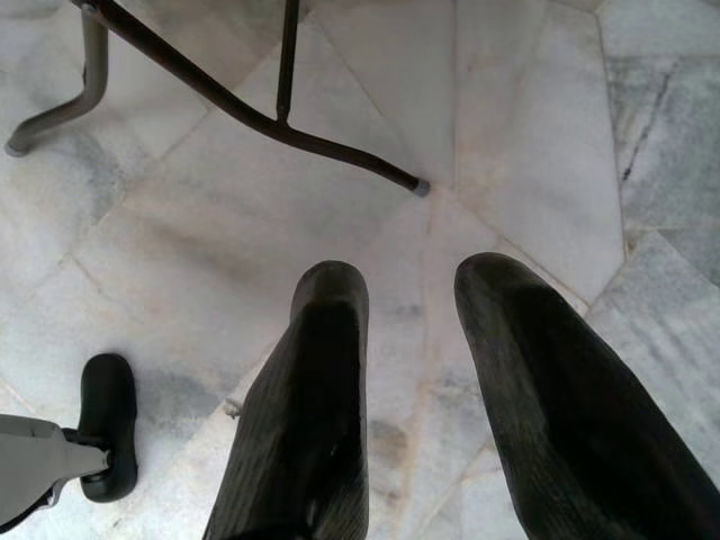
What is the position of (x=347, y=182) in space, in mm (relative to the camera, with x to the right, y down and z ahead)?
(-22, -122, 686)

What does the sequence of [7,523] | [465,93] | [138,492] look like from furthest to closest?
[465,93], [138,492], [7,523]

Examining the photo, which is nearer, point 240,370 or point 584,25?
point 240,370

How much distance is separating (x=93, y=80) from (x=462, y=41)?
54.6 centimetres

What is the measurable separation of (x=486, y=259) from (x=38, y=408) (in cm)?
73.7

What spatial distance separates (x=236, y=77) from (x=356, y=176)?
244mm

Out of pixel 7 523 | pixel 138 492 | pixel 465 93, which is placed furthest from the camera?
pixel 465 93

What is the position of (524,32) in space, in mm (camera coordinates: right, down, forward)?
(270, -382, 742)

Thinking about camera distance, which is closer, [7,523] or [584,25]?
[7,523]

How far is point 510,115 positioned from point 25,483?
763 mm

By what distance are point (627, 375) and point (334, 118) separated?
684mm

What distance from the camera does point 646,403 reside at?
0.061m

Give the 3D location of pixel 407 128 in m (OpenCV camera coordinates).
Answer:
(0.072, -0.210, 0.705)

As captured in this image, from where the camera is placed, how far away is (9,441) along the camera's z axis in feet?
1.300

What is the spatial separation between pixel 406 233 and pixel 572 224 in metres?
0.258

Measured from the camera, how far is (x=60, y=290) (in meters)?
0.650

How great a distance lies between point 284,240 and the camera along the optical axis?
0.668 m

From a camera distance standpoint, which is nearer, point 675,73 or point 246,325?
point 246,325

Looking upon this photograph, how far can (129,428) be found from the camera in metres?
0.609

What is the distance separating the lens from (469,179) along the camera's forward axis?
697 mm

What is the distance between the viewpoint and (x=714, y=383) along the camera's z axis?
66.8 centimetres

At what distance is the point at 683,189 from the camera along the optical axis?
0.711 m

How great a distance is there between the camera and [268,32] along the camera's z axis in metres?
0.715
